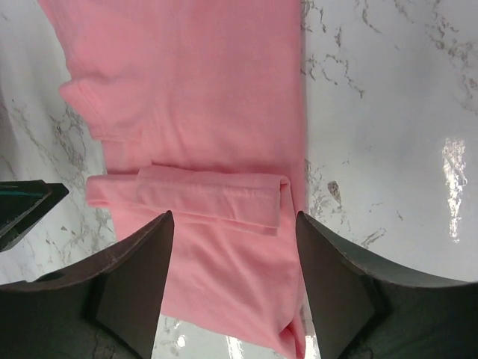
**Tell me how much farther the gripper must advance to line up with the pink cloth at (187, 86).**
Measured along the approach axis, the fingertips are short of the pink cloth at (187, 86) by 11.7 centimetres.

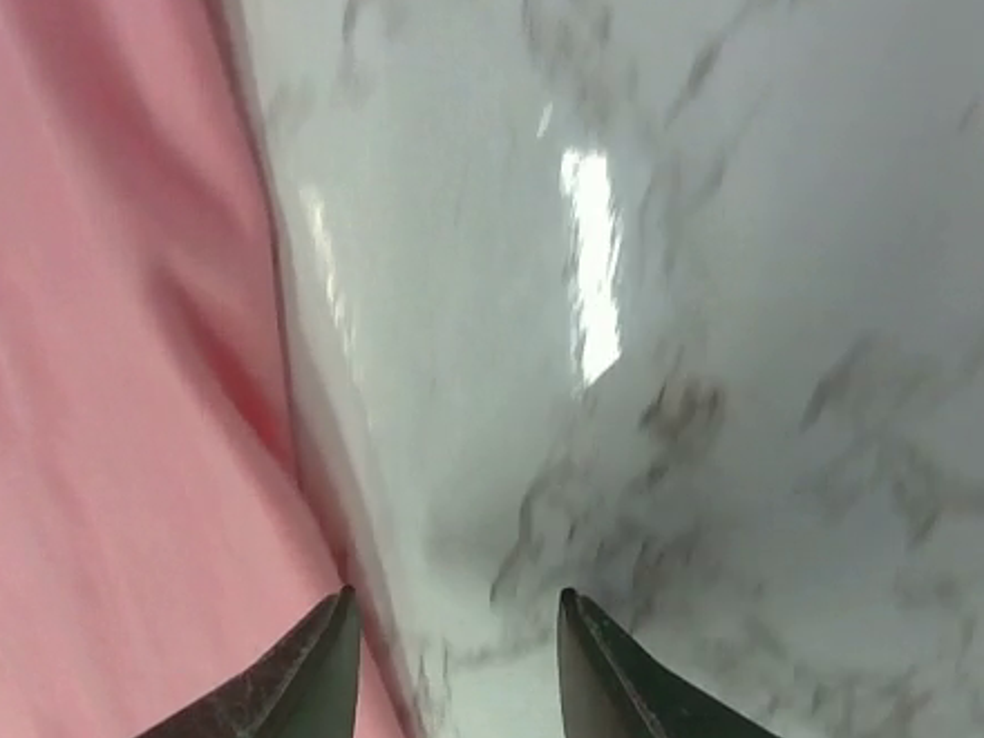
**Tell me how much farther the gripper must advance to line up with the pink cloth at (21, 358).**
Measured along the approach axis, the fingertips are short of the pink cloth at (21, 358) by 7.2 centimetres.

